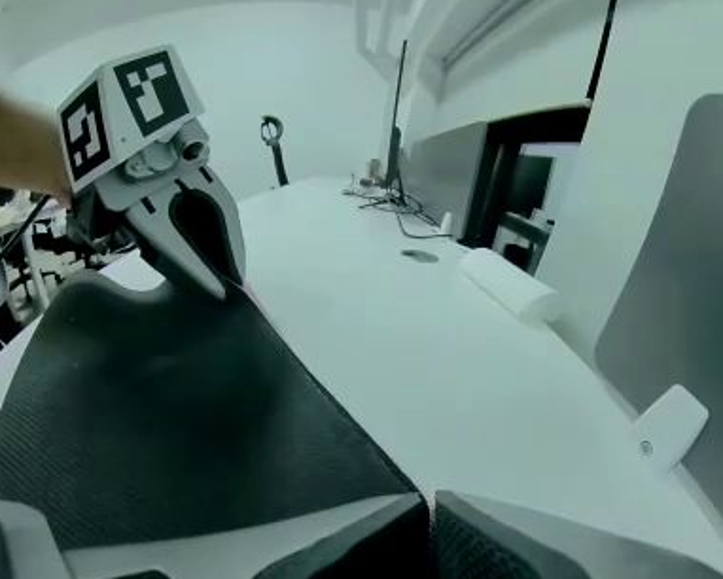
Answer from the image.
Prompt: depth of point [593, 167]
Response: 51.5 cm

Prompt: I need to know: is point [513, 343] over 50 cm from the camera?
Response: Nope

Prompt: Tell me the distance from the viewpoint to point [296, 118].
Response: 280.3 cm

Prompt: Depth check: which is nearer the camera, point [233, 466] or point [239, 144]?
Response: Point [233, 466]

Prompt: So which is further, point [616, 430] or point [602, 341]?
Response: Point [602, 341]

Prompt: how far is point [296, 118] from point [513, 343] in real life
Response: 320.9 cm

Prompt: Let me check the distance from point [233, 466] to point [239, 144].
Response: 338.3 cm

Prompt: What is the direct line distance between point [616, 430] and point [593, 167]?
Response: 64.2 cm

